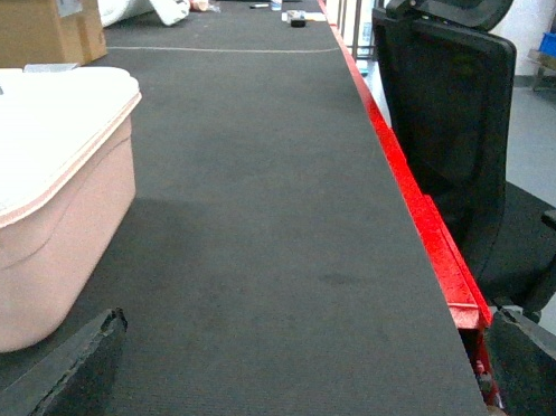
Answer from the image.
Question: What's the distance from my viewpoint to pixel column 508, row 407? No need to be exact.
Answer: Its depth is about 9 cm.

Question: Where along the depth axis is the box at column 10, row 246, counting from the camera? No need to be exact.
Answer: I'd say 29 cm.

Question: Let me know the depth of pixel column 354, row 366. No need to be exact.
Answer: Around 36 cm.

